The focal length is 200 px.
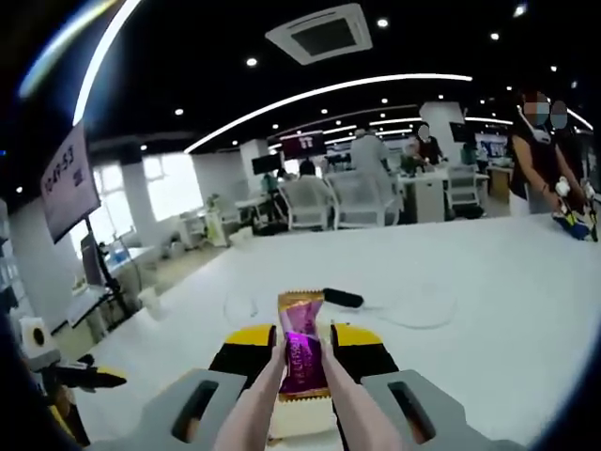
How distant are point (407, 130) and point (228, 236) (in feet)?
17.57

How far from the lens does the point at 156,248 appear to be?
12.058ft

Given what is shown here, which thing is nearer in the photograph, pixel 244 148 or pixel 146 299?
pixel 146 299

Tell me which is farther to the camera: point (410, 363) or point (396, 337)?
point (396, 337)

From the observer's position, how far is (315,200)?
203.0 centimetres

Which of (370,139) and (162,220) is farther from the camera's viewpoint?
(162,220)

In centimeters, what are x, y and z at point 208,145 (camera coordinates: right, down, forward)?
(-272.1, -252.8, 484.3)

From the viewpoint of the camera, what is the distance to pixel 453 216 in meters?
2.09

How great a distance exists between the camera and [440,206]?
2.10 meters

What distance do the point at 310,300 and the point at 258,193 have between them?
444.1 cm

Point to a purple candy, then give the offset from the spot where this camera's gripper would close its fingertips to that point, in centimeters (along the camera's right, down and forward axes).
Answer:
(301, 357), offset (-1.2, 0.9, -3.9)

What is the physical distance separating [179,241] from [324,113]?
16.391 feet

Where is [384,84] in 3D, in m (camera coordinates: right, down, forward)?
(1.826, -3.384, 3.297)

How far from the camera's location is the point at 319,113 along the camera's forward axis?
15.519 ft

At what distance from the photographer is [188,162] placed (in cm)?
446.0

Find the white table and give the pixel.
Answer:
[488,310]

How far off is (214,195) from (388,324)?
393.0 centimetres

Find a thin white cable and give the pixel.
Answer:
(418, 327)

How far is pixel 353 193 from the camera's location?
1.67 m

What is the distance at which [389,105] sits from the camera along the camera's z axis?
428.3cm
